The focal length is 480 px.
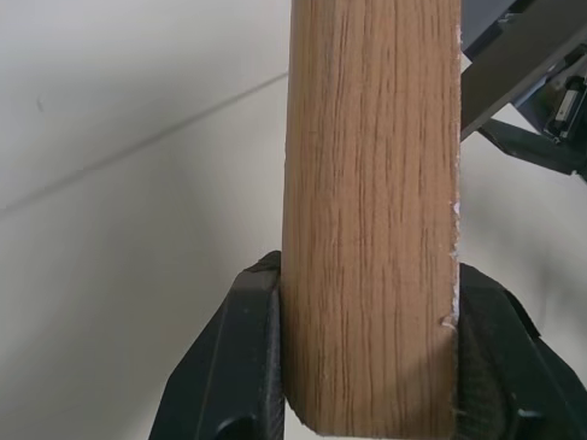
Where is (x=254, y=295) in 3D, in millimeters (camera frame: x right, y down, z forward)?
(-6, 13, 79)

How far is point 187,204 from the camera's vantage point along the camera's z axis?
0.781ft

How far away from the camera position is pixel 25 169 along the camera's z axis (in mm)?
204

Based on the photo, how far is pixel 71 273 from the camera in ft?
0.627

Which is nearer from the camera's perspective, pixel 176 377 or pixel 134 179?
pixel 176 377

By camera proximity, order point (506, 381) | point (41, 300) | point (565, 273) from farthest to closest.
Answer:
point (565, 273) > point (41, 300) > point (506, 381)

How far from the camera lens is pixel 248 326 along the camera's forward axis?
0.234ft

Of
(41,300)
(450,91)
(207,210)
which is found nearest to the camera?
(450,91)

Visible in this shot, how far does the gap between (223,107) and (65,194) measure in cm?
11.3

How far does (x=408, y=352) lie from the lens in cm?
7.3

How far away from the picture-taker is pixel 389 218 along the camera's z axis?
0.251ft

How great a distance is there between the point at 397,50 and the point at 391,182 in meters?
0.024

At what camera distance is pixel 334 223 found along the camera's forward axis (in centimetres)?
7.7

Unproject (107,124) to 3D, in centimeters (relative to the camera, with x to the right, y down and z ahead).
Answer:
(-9.1, -4.7, 23.8)

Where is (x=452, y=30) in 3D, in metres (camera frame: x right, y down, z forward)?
(0.028, -0.034, 0.084)

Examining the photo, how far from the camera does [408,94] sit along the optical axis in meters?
0.081

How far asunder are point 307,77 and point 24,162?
0.168 m

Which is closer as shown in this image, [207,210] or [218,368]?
[218,368]

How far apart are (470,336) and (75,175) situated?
0.194 meters

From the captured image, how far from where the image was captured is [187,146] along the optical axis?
0.257m

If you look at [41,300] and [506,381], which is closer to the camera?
[506,381]

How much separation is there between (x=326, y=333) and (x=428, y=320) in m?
0.016
